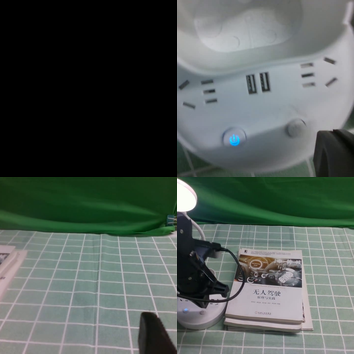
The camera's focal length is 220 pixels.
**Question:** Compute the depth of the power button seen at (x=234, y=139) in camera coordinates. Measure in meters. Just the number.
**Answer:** 0.145

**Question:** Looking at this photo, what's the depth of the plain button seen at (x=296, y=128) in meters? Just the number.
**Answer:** 0.151

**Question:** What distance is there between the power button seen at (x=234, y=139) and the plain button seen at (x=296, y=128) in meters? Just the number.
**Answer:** 0.042

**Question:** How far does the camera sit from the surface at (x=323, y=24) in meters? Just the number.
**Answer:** 0.107

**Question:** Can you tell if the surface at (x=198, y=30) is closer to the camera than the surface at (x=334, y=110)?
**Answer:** Yep.

